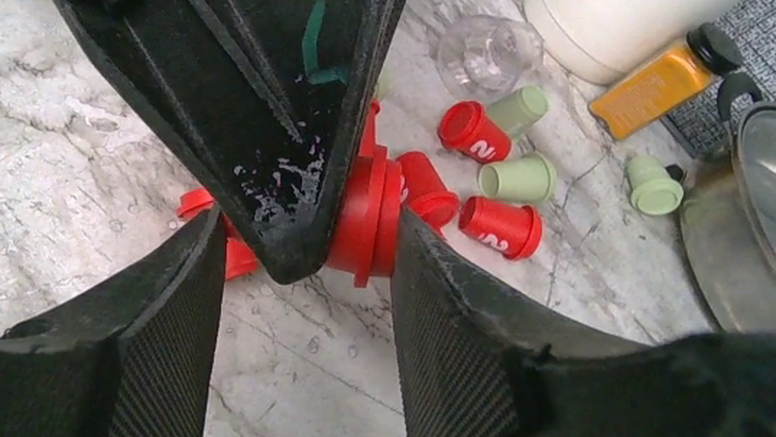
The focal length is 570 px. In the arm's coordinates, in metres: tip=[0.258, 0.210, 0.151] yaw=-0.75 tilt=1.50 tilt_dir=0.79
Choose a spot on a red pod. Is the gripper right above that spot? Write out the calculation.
Red pod: pixel (466, 129)
Spot straight below the gripper: (174, 362)
Offset right in the picture ≈ 0.161 m
Offset up in the picture ≈ 0.160 m
Picture right, in the arm's axes = (cos(yaw), sin(yaw)) = (cos(-0.75), sin(-0.75)) = (0.732, -0.682)
Picture up, in the arm's axes = (-sin(yaw), cos(yaw)) = (0.682, 0.732)
Move = offset right × picture right + offset up × picture up = 0.161 × (0.732, -0.682) + 0.160 × (0.682, 0.732) = (0.227, 0.007) m
Target = tip + move = (0.258, 0.210) + (0.227, 0.007) = (0.485, 0.217) m
Length of the move = √(0.227² + 0.007²) = 0.227 m
Lined up (within 0.02 m)? 0.227 ≥ 0.02, so no
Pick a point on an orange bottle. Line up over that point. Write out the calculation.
Orange bottle: pixel (678, 74)
Spot straight below the gripper: (174, 362)
Offset right in the picture ≈ 0.337 m
Offset up in the picture ≈ 0.234 m
Picture right, in the arm's axes = (cos(yaw), sin(yaw)) = (cos(-0.75), sin(-0.75)) = (0.732, -0.682)
Picture up, in the arm's axes = (-sin(yaw), cos(yaw)) = (0.682, 0.732)
Move = offset right × picture right + offset up × picture up = 0.337 × (0.732, -0.682) + 0.234 × (0.682, 0.732) = (0.406, -0.059) m
Target = tip + move = (0.258, 0.210) + (0.406, -0.059) = (0.664, 0.151) m
Length of the move = √(0.406² + (-0.059)²) = 0.410 m
Lined up before moving (within 0.02 m)? 0.410 ≥ 0.02, so no
